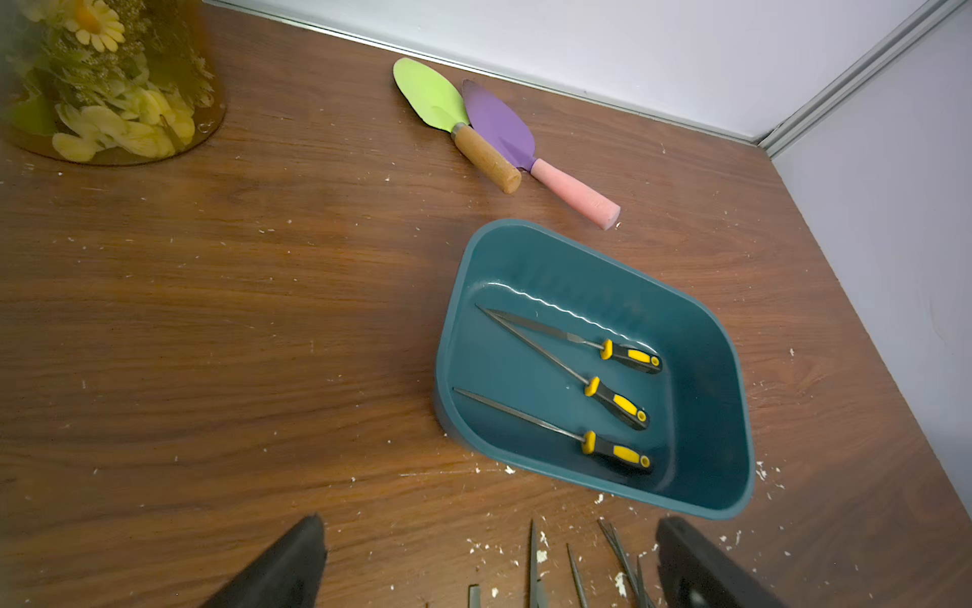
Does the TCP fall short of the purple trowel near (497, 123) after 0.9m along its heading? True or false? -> False.
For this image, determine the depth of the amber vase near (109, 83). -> The depth is 0.198m.
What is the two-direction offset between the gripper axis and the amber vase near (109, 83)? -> You'd go 0.218m to the left and 0.119m up.
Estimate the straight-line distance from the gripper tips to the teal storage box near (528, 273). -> Looks like 0.232m.
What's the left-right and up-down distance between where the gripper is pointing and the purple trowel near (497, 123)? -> That's 0.013m to the right and 0.109m up.
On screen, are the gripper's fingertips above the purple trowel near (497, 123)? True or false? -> False.
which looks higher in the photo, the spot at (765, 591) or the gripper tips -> The gripper tips are higher in the photo.
